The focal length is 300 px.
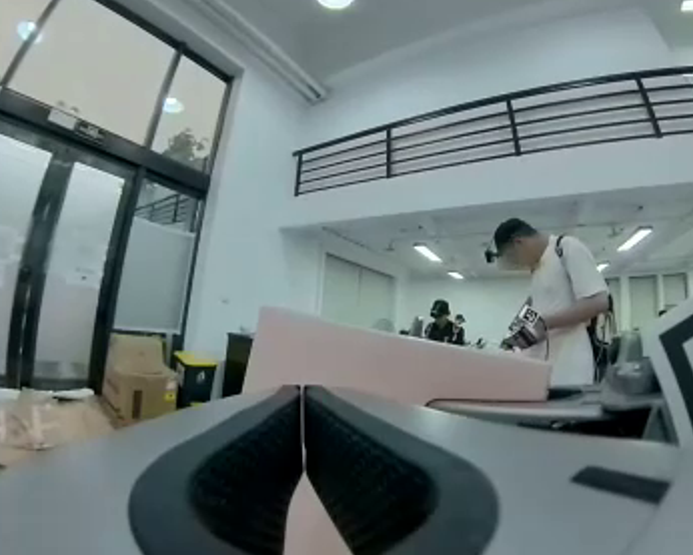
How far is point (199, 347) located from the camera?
9.927ft

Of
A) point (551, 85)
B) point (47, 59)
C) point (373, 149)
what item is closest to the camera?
point (47, 59)

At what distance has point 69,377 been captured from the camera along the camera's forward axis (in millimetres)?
2047

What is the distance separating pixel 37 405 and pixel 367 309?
542.6 cm

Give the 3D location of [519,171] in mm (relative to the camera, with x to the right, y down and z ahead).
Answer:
(1678, -960, 2650)

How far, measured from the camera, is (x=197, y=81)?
3.100 m

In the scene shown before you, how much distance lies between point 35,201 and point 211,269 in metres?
1.912

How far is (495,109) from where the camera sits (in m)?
2.898

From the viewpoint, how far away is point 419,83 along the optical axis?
134.66 inches

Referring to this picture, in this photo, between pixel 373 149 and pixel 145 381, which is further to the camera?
pixel 373 149

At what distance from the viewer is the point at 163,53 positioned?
264.1 cm

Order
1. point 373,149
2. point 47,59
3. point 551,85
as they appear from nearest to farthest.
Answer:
1. point 47,59
2. point 551,85
3. point 373,149

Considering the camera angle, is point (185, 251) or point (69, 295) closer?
point (69, 295)

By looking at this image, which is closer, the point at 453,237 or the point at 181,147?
the point at 181,147

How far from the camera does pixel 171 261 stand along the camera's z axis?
298.2cm

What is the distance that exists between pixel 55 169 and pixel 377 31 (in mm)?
4514

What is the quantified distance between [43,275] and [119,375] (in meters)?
1.139

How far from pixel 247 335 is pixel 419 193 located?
2322 mm

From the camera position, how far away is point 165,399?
2188 millimetres

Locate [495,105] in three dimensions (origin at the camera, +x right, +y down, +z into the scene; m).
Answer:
(1.693, -1.812, 2.895)

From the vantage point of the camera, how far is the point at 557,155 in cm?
249.2

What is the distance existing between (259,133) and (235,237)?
4.928 feet

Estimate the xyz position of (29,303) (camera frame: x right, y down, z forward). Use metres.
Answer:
(-2.659, 0.319, 1.747)
